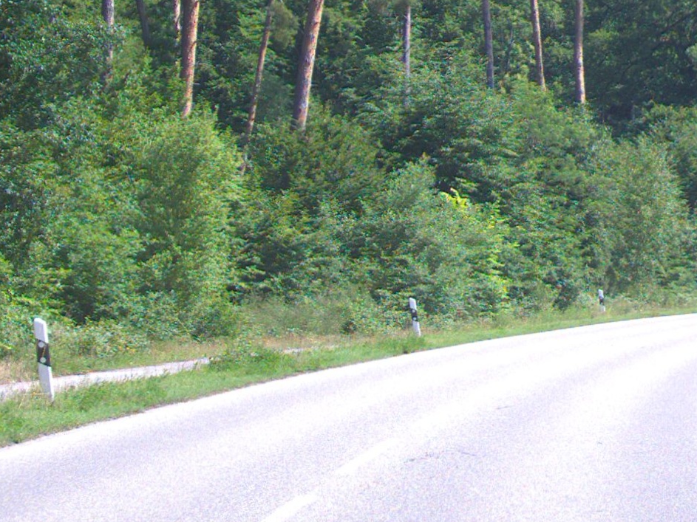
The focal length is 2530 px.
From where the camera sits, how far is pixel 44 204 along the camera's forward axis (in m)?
45.1

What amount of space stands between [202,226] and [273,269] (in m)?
15.0

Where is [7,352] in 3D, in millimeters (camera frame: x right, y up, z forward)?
(-5839, -1559, 43672)

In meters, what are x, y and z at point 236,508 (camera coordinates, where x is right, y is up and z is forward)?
(-0.70, -1.55, 15.93)

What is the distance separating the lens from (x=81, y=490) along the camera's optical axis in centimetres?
1686

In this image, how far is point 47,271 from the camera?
48095mm

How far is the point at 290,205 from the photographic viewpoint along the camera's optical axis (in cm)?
7667

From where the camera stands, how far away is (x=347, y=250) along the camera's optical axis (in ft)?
251

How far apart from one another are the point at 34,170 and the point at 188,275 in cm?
1558

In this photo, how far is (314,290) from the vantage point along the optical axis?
253ft

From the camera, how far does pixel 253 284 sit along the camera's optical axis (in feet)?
233

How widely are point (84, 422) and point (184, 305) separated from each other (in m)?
35.5

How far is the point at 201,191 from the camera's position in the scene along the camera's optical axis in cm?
6166

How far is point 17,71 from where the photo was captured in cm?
4462

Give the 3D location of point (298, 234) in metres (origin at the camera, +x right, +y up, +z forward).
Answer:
(-1.51, 0.79, 76.27)

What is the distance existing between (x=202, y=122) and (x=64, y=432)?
3919 cm

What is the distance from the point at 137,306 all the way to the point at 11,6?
50.1ft

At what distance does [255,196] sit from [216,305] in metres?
9.29
